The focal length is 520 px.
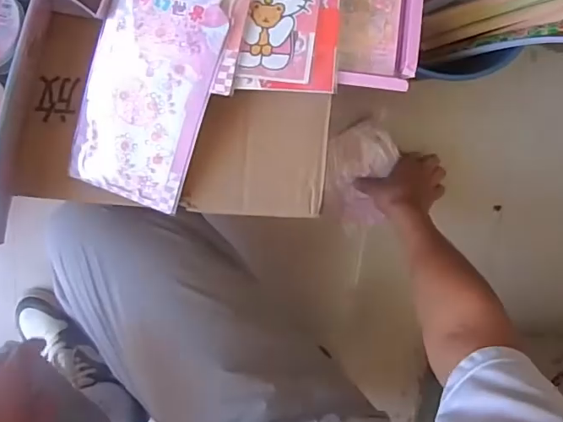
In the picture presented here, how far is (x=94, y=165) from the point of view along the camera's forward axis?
1.422 feet

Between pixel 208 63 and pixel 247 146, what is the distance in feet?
0.297

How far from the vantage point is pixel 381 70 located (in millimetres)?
433

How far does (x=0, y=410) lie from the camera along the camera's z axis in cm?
33.6

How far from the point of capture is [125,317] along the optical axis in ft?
1.629

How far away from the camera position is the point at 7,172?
40.3 cm

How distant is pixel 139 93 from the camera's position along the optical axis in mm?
412

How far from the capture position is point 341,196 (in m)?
0.804

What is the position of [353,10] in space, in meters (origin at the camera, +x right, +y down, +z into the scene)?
(0.060, -0.174, 0.426)

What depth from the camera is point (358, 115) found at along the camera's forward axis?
759mm

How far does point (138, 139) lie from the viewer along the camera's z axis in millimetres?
424

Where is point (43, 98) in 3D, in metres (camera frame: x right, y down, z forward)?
(-0.222, -0.099, 0.437)

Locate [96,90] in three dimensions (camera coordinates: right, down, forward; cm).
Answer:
(-16.0, -10.0, 41.8)
